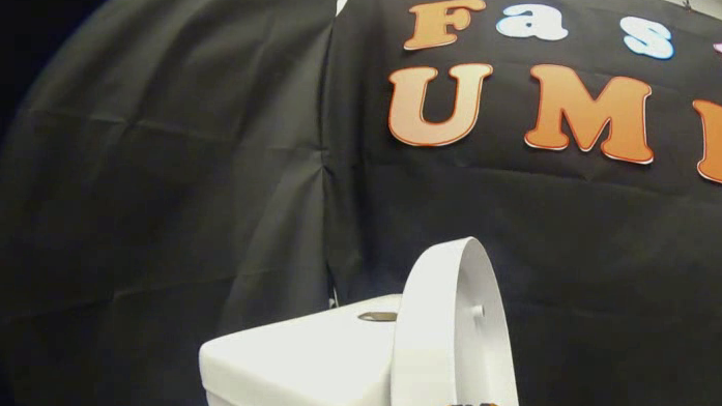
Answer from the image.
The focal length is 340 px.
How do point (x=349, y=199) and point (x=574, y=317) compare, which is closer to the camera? point (x=574, y=317)
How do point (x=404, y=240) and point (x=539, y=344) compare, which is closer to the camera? point (x=539, y=344)
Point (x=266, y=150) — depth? 1.075 meters
